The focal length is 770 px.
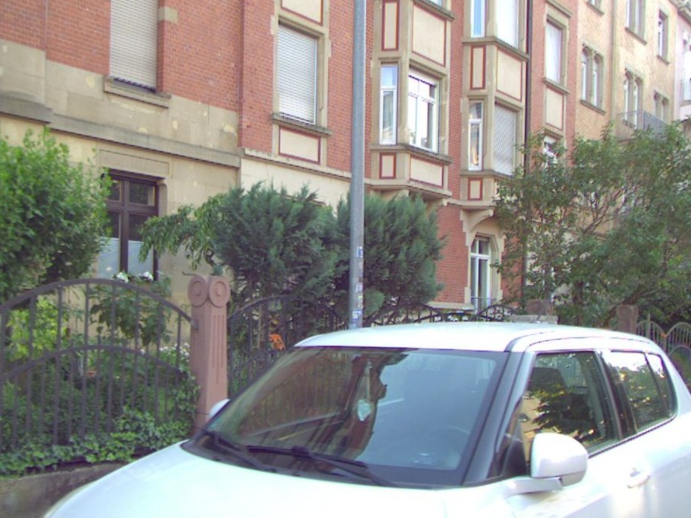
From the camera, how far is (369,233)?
827 cm

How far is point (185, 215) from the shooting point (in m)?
12.2

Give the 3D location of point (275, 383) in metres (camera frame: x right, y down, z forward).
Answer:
(-0.32, 0.54, 3.51)

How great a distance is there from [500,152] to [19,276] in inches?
773

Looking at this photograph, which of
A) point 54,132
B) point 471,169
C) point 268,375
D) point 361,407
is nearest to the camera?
point 268,375

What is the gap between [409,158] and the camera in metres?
19.1

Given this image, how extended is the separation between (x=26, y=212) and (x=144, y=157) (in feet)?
28.6

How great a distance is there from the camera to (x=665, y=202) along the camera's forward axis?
1588 centimetres

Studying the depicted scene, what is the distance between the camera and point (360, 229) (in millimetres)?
7787

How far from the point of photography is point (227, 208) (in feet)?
24.5

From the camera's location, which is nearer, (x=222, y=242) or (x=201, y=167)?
(x=222, y=242)

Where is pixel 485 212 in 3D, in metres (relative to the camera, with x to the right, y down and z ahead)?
(3.73, -1.20, 22.65)

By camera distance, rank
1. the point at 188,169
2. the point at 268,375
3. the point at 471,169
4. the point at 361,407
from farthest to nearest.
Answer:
1. the point at 471,169
2. the point at 188,169
3. the point at 361,407
4. the point at 268,375

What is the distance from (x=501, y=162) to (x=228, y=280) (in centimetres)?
1681

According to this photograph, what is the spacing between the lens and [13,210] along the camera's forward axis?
16.2ft

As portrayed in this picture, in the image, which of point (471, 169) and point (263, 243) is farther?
point (471, 169)

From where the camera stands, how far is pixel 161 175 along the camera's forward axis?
13.8m

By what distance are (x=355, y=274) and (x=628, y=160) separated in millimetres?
10322

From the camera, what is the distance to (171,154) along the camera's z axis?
13.9m

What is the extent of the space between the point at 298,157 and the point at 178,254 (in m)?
3.79

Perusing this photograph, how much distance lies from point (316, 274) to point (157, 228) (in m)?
5.43

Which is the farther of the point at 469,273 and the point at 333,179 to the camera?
the point at 469,273

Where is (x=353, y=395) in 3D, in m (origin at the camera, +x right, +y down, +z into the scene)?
(0.04, 0.72, 4.24)
